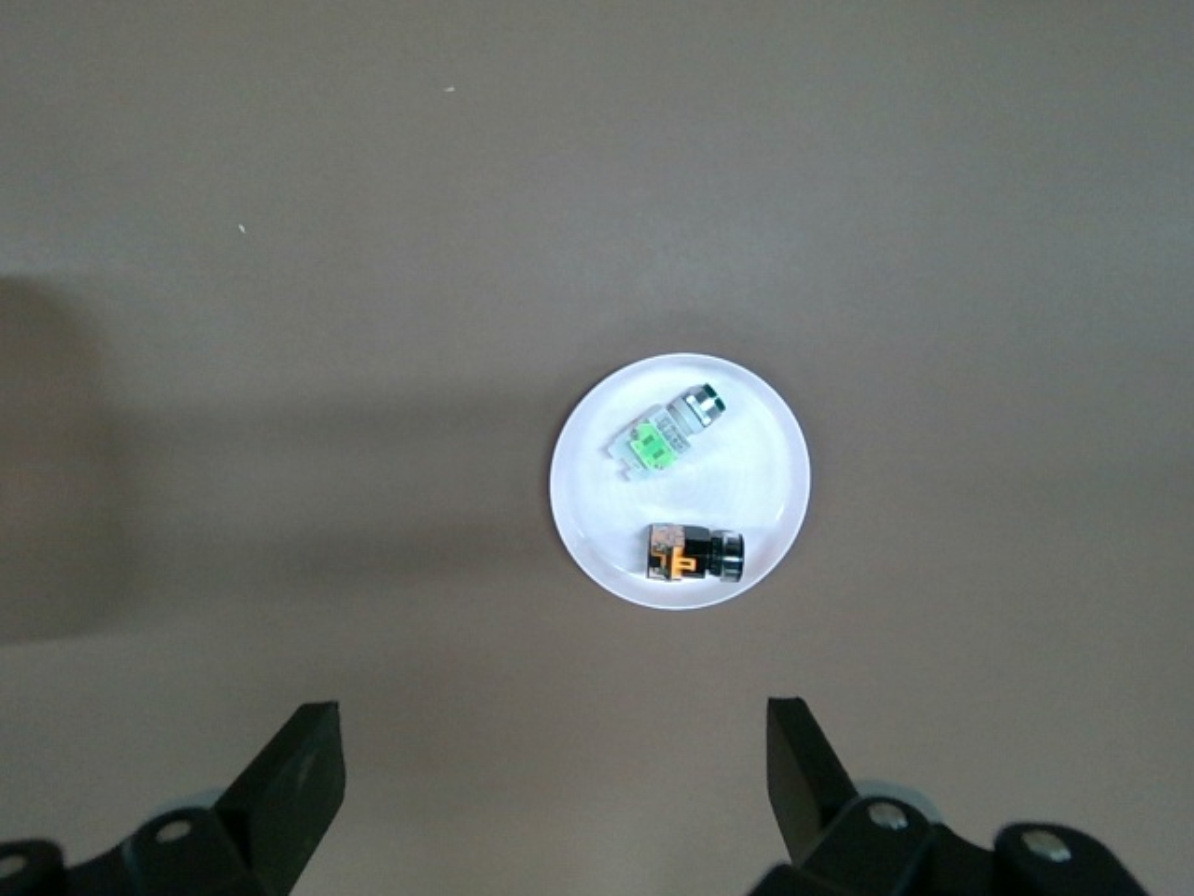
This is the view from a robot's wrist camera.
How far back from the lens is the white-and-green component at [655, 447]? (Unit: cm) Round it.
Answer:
49 cm
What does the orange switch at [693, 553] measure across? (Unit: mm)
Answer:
37 mm
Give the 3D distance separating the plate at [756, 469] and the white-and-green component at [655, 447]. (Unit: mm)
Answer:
83 mm
